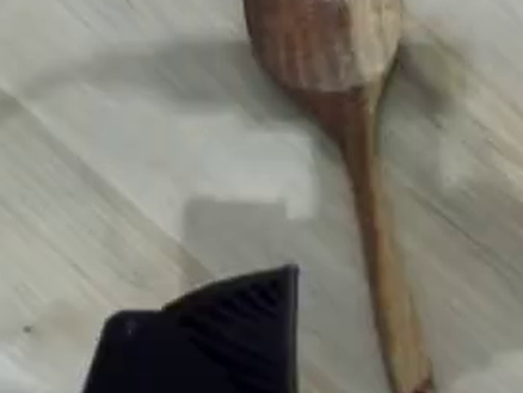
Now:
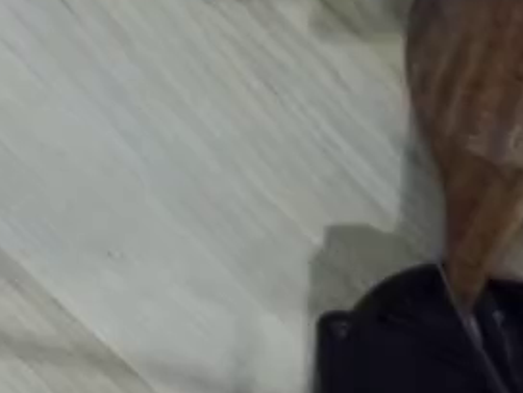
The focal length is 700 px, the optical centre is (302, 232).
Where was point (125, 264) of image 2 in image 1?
[173, 172]
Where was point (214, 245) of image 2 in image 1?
[231, 154]
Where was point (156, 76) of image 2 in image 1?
[188, 46]
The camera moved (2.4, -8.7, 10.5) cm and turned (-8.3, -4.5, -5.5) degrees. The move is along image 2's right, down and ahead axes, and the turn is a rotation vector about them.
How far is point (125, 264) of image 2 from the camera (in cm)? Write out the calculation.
Match in image 1: (173, 172)
Lens distortion: small
With the camera's turn undone = (173, 172) rotated by (8.3, 4.5, 5.5) degrees = (238, 59)
Disparity in y = 59 - 264 = -205 px
Pixels from centre = 59 - 232 = -173 px
Depth = (focal length * move down - pixels from centre * move ahead) / disparity = (700 * (-8.7) - (-173) * 10.5) / (-205) = (-6090 - (-1816.5)) / (-205) = -4273.5 / (-205) = 20.8 cm
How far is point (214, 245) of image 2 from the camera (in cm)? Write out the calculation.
Match in image 1: (231, 154)
Lens distortion: small
With the camera's turn undone = (231, 154) rotated by (8.3, 4.5, 5.5) degrees = (298, 46)
Disparity in y = 46 - 245 = -199 px
Pixels from centre = 46 - 232 = -186 px
Depth = (focal length * move down - pixels from centre * move ahead) / disparity = (700 * (-8.7) - (-186) * 10.5) / (-199) = (-6090 - (-1953)) / (-199) = -4137 / (-199) = 20.8 cm
